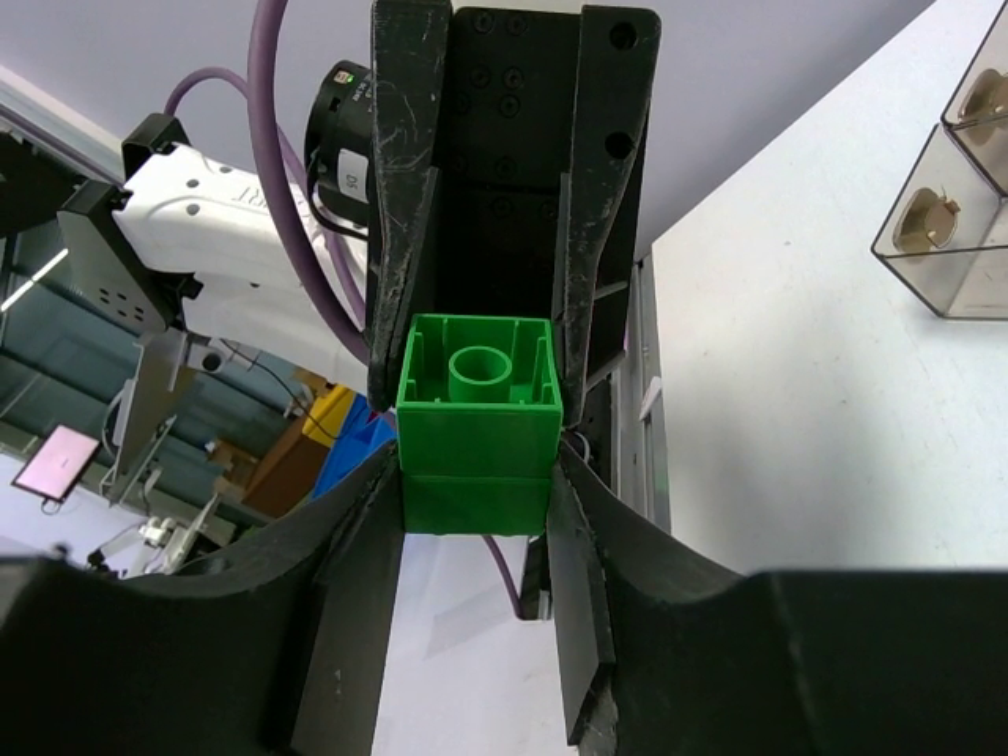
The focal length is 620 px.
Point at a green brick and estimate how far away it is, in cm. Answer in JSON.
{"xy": [478, 408], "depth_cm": 11.7}
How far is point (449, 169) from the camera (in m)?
0.19
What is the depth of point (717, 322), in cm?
49.9
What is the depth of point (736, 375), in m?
0.45
